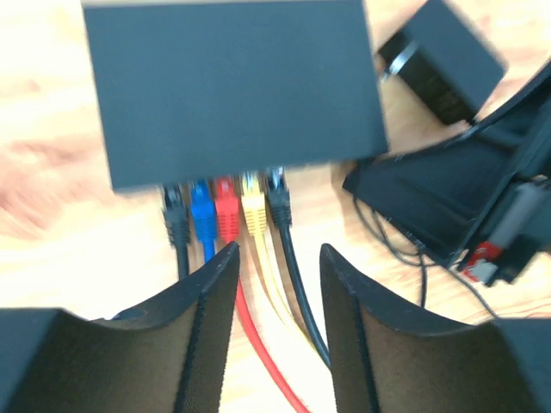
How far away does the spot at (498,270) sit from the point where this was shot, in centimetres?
About 13.9 cm from the camera.
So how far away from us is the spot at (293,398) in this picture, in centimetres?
About 20.7 cm.
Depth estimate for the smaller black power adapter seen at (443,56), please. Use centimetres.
Roughly 20.5 cm.
